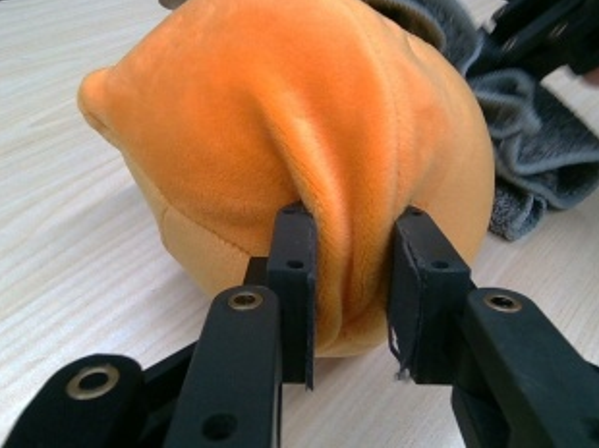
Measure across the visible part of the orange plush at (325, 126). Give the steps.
Physical size ≈ 9.9 cm
Edge pixels: (177, 261), (419, 41)
Apparent size = √((419 − 177)² + (261 − 41)²) = 327 px
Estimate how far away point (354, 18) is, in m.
0.093
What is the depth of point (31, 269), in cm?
17.9
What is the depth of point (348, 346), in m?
0.115
